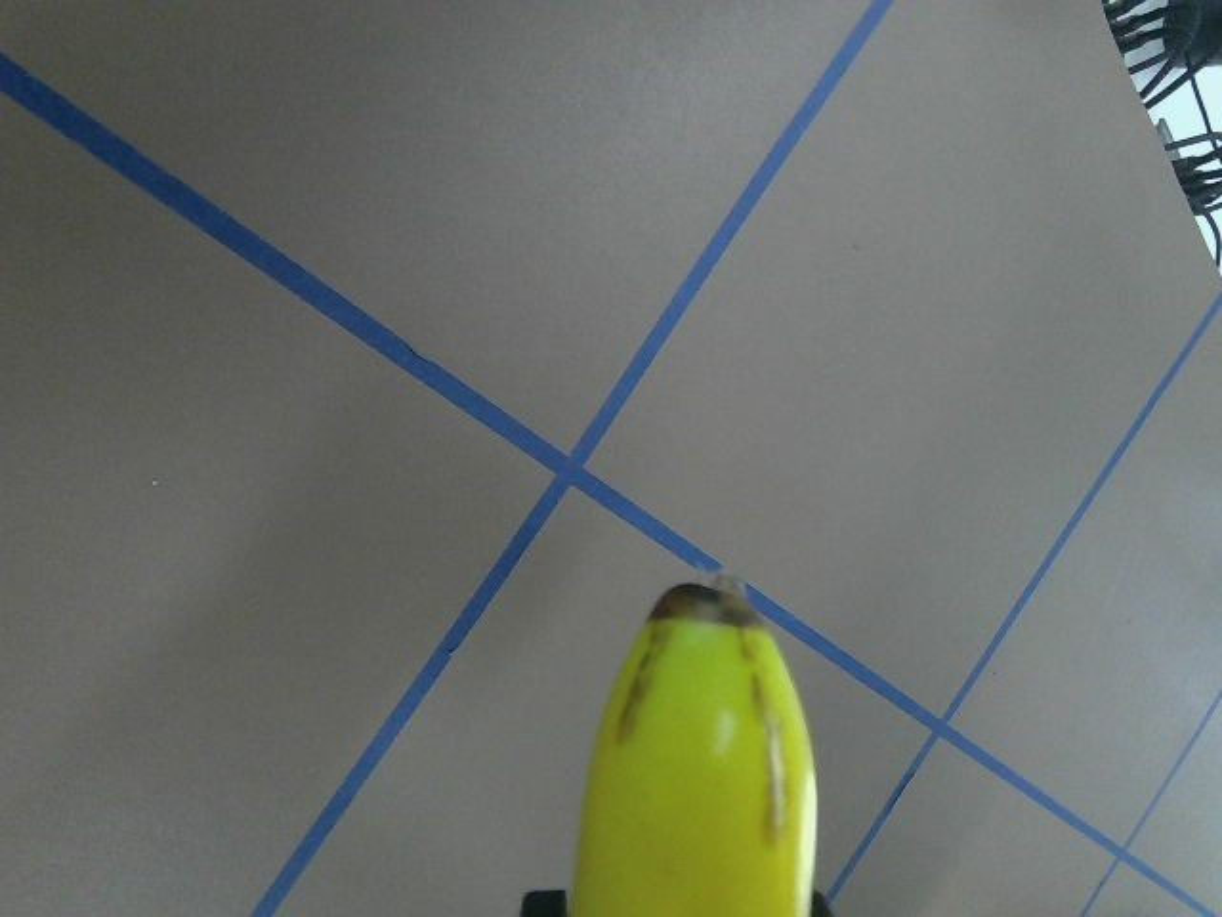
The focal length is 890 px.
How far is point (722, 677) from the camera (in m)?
0.229
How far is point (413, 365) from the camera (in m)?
0.375
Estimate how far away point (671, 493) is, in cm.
46.3
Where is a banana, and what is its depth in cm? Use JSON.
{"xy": [697, 812], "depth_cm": 19.7}
